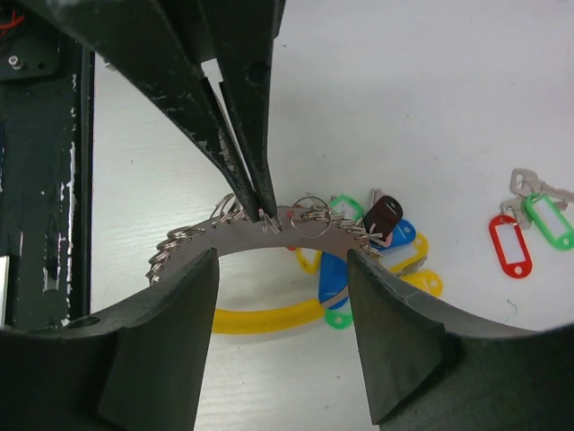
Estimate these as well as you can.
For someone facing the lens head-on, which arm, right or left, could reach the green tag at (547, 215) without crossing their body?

left

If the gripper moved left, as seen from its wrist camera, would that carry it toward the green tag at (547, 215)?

no

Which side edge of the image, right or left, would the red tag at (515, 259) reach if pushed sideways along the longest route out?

left

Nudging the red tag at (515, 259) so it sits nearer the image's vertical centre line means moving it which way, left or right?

left

